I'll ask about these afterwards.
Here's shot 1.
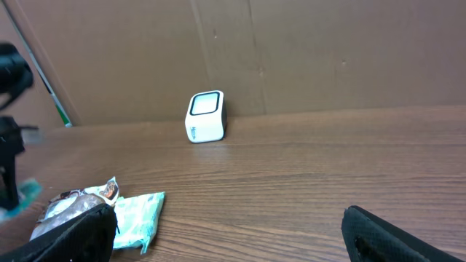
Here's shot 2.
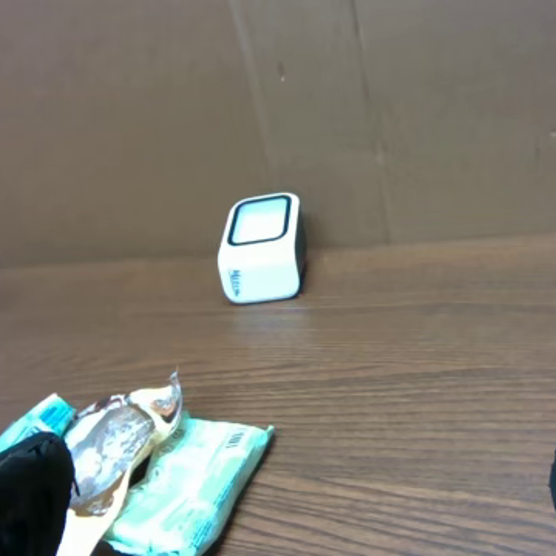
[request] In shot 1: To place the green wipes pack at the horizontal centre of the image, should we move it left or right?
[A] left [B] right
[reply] [B]
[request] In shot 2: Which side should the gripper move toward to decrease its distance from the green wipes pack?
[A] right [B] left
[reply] [B]
